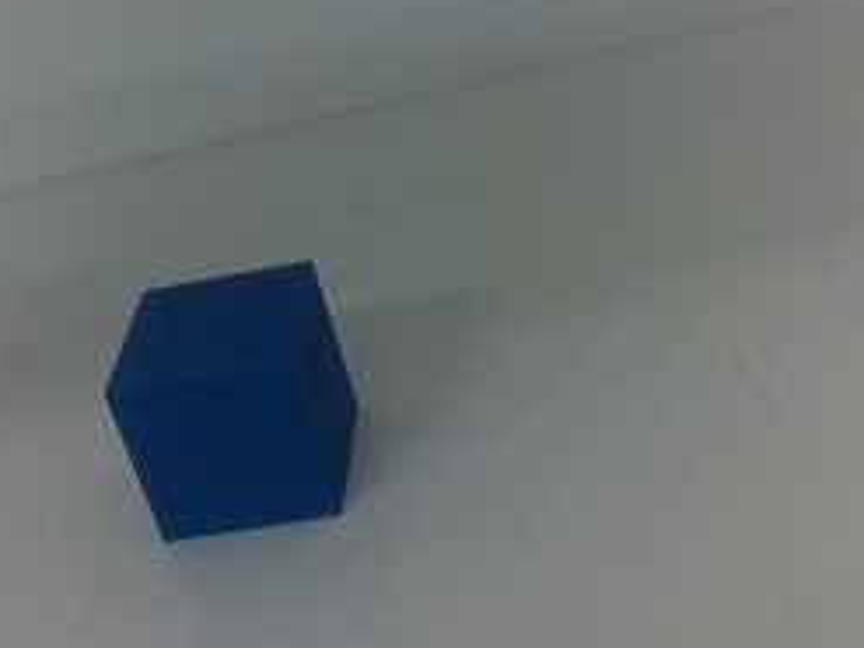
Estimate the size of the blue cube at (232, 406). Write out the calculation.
Actual size ≈ 6.7 cm
Edge pixels: (209, 281), (254, 526)
Apparent size = sqrt((254 - 209)^2 + (526 - 281)^2) = 249 px
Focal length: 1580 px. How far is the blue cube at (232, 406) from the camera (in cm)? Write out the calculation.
Distance = focal length * actual size / apparent size = 1580 * 6.7 / 249 = 42.5 cm
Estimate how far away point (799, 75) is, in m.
0.585
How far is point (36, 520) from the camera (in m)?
0.454
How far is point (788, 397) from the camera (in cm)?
42.4
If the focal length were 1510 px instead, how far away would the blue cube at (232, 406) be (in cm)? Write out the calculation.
Distance = focal length * actual size / apparent size = 1510 * 6.7 / 249 = 40.6 cm
